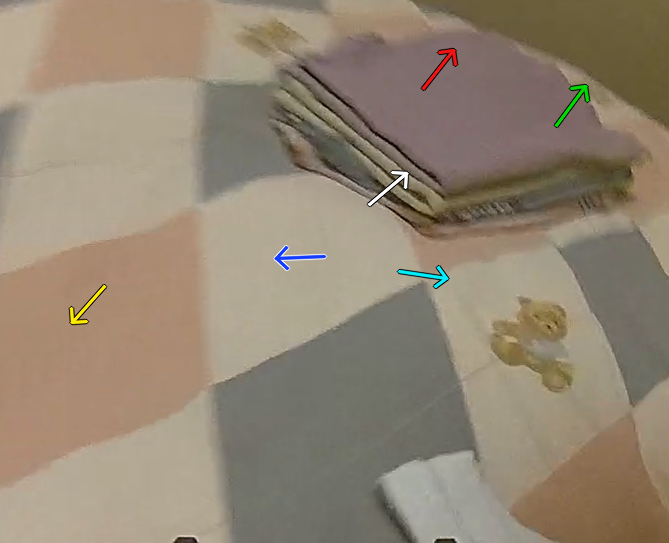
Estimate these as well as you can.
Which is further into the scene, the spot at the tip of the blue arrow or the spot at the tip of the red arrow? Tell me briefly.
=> My answer is the spot at the tip of the red arrow.
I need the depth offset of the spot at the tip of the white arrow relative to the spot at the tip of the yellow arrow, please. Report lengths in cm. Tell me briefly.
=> 9.5 centimetres farther.
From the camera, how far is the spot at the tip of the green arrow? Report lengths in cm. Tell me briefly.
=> I'd estimate 68.8 centimetres.
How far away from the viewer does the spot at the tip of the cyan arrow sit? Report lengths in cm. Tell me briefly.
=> It's roughly 37.6 centimetres from the lens.
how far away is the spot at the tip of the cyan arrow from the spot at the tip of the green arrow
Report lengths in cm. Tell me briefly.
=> Roughly 42.7 centimetres.
